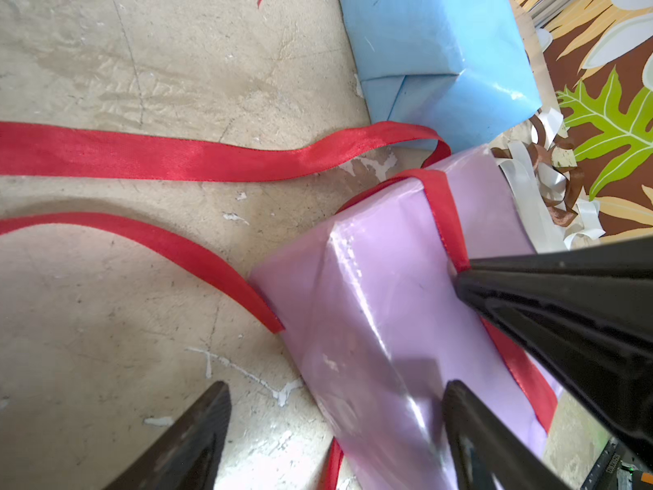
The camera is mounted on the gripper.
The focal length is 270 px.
The z-distance from the camera to point <56, 133> is 11.7 centimeters.
The estimated depth of point <340, 29> from the camera is 22.5 centimeters.
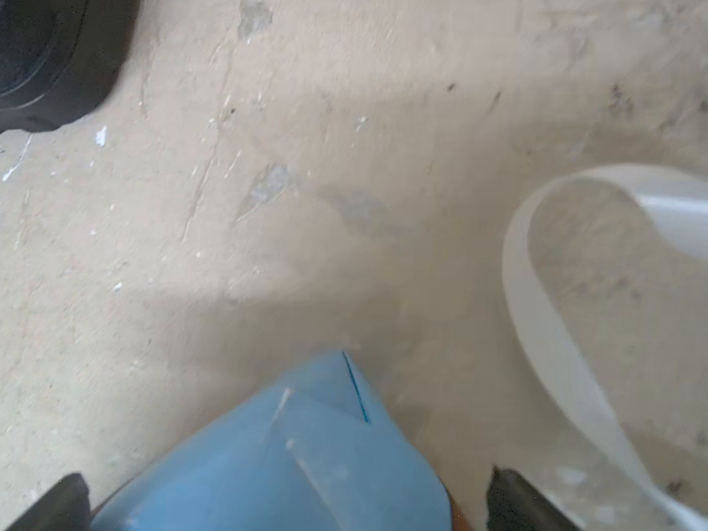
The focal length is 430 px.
The z-distance from the camera to point <431, 388> is 15.7 centimeters.
The estimated depth of point <193, 384> from the camera is 16.7 centimeters.
